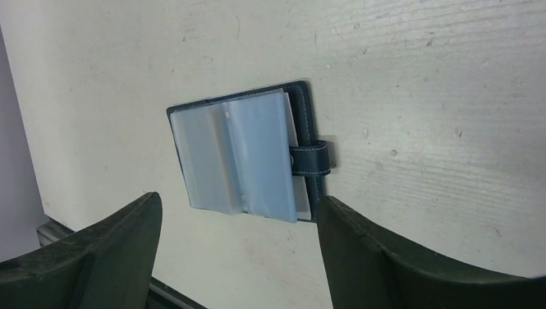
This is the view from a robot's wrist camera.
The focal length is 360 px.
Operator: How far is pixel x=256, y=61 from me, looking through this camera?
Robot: about 27.4 centimeters
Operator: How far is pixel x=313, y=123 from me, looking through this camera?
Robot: about 25.6 centimeters
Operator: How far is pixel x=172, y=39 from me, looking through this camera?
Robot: about 32.4 centimeters
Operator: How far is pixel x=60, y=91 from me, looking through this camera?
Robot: about 49.3 centimeters
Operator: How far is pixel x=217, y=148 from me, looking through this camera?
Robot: about 30.3 centimeters
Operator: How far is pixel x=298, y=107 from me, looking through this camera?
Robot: about 25.6 centimeters
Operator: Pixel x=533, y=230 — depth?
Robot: about 19.4 centimeters
